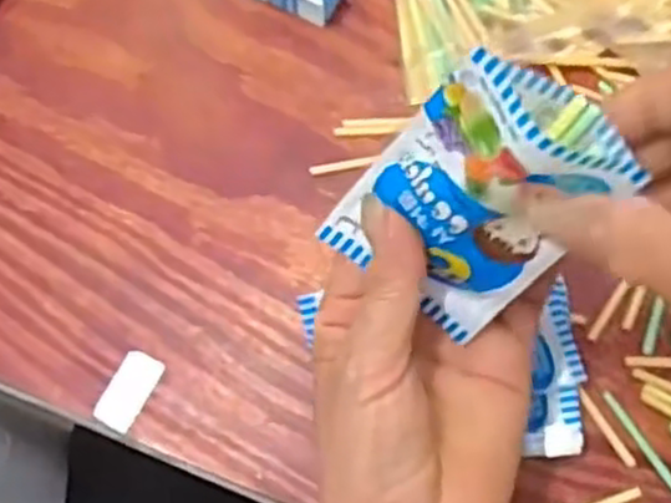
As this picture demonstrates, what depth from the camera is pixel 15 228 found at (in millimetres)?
430

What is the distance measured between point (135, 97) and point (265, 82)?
0.063 meters

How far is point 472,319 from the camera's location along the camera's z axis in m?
0.319

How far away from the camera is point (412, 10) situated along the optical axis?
44.3 centimetres

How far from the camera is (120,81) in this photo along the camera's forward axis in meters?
0.451

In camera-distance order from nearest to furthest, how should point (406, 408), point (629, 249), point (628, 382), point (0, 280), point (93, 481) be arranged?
point (629, 249) → point (406, 408) → point (628, 382) → point (0, 280) → point (93, 481)

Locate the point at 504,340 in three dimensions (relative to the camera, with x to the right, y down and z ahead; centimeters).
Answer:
(6.1, 3.2, 32.8)

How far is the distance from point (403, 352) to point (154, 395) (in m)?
0.147

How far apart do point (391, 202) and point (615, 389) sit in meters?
0.150

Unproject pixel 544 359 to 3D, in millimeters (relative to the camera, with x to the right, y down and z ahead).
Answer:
(86, 44, 376)

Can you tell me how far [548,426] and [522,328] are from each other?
0.212 feet

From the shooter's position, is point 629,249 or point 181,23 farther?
point 181,23

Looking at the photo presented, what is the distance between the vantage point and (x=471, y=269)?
303 mm

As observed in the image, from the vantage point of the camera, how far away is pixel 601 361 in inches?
15.25

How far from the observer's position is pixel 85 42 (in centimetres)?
45.8

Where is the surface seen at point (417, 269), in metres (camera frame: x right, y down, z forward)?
(0.027, 0.006, 0.297)

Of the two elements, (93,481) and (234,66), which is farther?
(93,481)

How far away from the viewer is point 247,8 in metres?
0.455

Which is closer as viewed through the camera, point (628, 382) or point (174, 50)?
point (628, 382)

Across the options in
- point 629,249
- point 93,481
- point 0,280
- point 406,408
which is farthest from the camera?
point 93,481

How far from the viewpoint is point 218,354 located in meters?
0.405

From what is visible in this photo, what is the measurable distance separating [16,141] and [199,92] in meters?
0.087

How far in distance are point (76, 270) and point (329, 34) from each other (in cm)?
16.2
